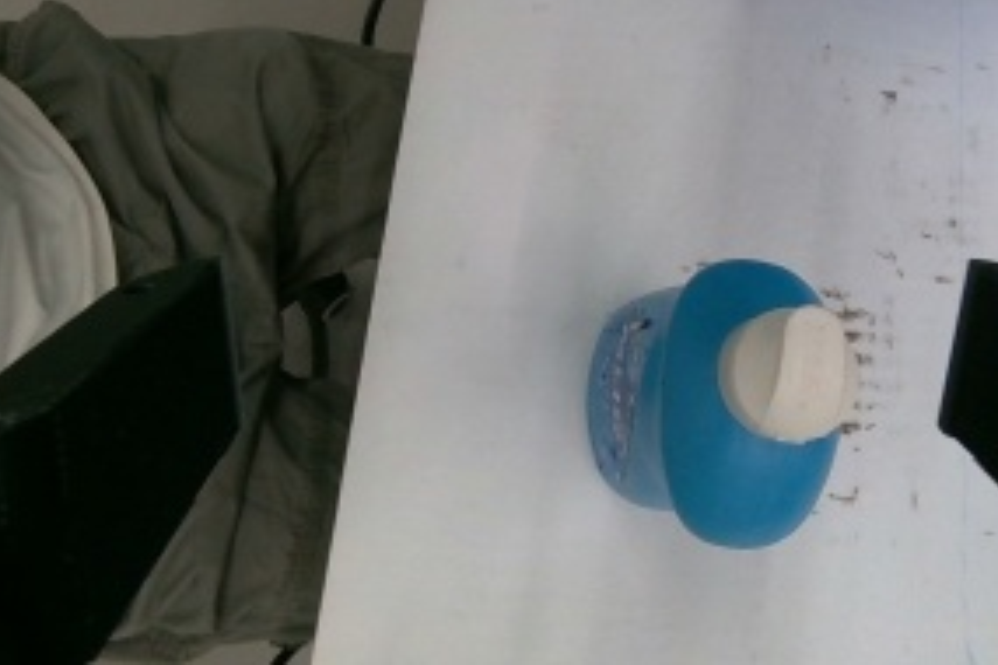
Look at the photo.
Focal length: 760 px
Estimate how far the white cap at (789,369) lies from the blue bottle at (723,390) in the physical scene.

0.9 inches

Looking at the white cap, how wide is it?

1.2 inches

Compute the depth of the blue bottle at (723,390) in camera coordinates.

7.9 inches

